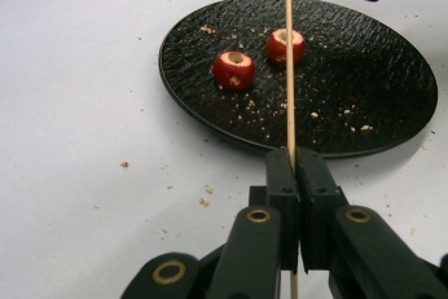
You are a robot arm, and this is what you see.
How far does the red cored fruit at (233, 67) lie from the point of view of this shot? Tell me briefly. 7.4 inches.
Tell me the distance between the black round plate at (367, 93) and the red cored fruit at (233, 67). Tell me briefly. 4.0 inches
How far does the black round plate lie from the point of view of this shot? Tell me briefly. About 8.3 inches.
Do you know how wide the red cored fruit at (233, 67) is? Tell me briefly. Something like 1.2 inches.
